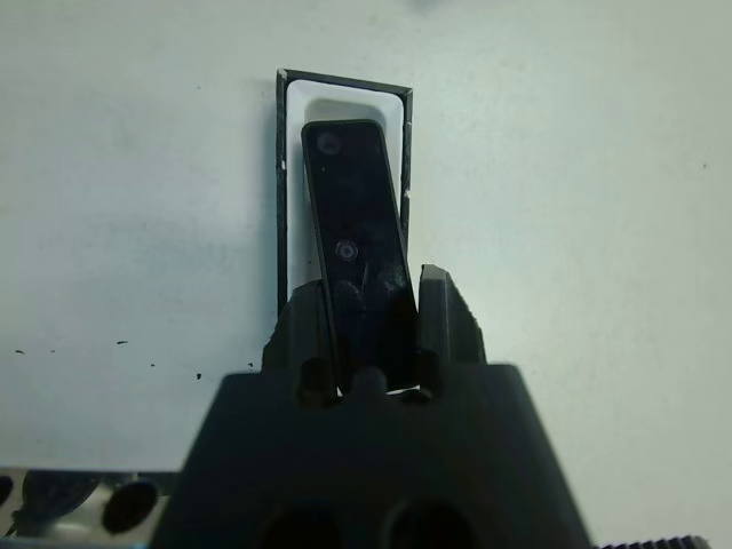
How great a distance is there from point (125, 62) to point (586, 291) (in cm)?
23.0

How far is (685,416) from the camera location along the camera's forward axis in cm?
21.5

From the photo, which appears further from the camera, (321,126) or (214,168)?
(214,168)

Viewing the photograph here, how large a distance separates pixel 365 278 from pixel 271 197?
63 millimetres

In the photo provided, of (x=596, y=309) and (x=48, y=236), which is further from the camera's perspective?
(x=596, y=309)

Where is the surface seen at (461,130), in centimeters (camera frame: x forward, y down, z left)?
(15.5, -7.4, -3.8)

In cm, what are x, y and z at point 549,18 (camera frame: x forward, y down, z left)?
(15.9, -13.1, -8.2)

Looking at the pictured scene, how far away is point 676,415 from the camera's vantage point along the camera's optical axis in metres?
0.213

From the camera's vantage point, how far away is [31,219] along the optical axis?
122mm

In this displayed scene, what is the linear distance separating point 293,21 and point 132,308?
0.428 ft

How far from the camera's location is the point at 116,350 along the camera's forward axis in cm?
13.4

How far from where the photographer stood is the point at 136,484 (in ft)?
0.458

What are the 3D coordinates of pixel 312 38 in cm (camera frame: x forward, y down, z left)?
(13.6, -10.3, 2.6)

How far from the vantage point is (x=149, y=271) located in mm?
133

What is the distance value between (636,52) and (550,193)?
0.296 ft

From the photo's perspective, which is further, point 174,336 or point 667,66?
point 667,66

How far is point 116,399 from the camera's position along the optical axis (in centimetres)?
13.6

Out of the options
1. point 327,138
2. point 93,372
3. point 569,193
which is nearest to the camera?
point 327,138

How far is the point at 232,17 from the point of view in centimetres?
12.9

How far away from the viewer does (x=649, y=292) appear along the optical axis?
0.193 meters

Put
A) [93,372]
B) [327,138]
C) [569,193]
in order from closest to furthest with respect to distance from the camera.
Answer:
[327,138] < [93,372] < [569,193]

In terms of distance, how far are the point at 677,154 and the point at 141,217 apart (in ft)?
0.886

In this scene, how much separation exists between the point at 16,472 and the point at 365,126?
0.191 meters
